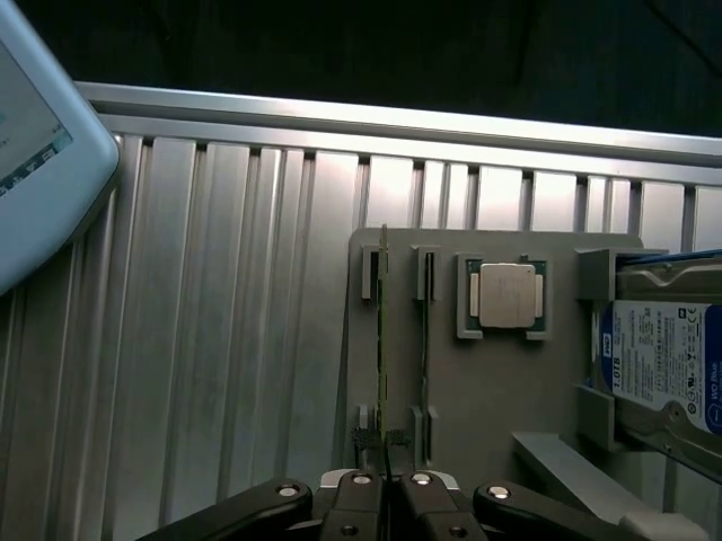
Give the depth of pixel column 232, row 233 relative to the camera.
about 322 millimetres
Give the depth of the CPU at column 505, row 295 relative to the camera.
about 295 millimetres
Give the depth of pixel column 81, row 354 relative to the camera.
about 317 millimetres
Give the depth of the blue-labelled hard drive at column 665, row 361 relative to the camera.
about 229 millimetres
